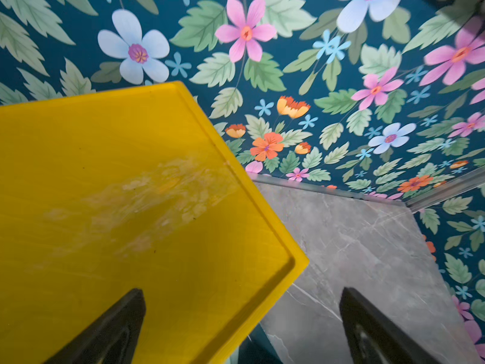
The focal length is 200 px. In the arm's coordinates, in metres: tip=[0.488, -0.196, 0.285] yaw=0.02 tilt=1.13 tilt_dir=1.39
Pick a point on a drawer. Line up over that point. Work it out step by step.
Drawer: at (59, 151)
Going straight down, the gripper lands at: (220, 309)
Error right in the picture ≈ -0.122 m
Error up in the picture ≈ 0.085 m
Picture right, in the arm's axes = (cos(yaw), sin(yaw)) = (cos(0.02), sin(0.02)) = (1.000, 0.020)
Picture up, in the arm's axes = (-sin(yaw), cos(yaw)) = (-0.020, 1.000)
Move = error right × picture right + error up × picture up = -0.122 × (1.000, 0.020) + 0.085 × (-0.020, 1.000) = (-0.124, 0.083) m
New position = tip + move = (0.488, -0.196) + (-0.124, 0.083) = (0.364, -0.113) m
Distance to move = √((-0.124)² + 0.083²) = 0.149 m
Lined up before moving (within 0.02 m)? 0.149 ≥ 0.02, so no
